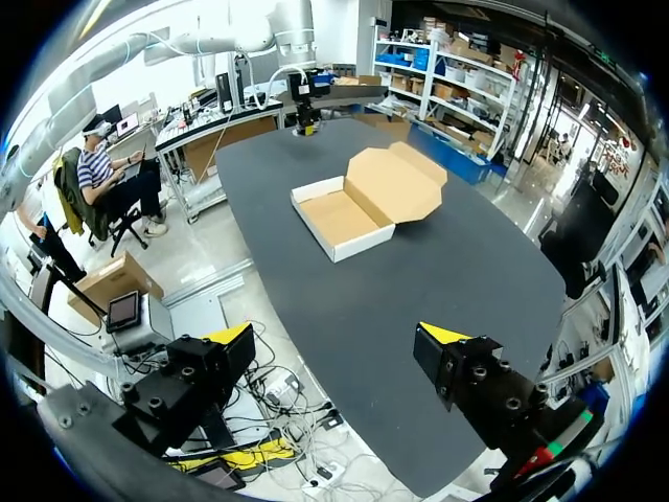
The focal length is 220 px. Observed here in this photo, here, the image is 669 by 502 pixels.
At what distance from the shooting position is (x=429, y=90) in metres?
2.195

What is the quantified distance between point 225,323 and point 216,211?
100.7 centimetres

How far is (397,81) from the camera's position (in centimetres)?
254.5

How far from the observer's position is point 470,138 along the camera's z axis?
7.162 feet

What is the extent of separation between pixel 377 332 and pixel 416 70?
3.403 metres

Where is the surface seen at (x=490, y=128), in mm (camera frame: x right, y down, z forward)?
(1755, -1405, 1759)

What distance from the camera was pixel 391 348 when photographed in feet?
1.023

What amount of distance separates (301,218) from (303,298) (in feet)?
0.651

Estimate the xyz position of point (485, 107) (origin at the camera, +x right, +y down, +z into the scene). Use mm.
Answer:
(1794, -1739, 1769)

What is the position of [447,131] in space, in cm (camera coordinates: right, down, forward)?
(144.5, -156.3, 229.5)

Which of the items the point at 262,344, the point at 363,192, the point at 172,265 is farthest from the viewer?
the point at 172,265

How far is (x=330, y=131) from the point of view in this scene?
842mm

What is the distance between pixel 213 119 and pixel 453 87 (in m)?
2.754

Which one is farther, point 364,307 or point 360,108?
point 360,108

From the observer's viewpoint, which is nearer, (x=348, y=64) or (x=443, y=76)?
(x=443, y=76)

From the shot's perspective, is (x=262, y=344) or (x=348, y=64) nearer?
(x=262, y=344)

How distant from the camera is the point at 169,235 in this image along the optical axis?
1.420 m

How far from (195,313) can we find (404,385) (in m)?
1.122

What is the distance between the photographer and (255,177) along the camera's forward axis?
59.4cm

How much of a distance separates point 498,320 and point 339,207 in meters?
0.434

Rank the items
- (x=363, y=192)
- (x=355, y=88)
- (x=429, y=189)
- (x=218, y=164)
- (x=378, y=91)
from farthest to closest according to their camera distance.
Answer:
(x=378, y=91) → (x=355, y=88) → (x=218, y=164) → (x=363, y=192) → (x=429, y=189)

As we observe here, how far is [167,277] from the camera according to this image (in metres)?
1.178

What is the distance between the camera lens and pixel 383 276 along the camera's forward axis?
0.396m
